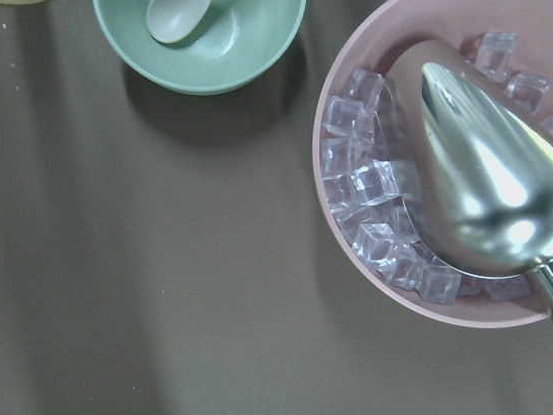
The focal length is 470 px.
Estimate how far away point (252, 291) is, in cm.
34.9
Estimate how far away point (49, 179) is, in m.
0.345
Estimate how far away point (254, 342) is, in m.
0.349
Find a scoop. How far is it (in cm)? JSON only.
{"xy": [477, 168], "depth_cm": 26.2}
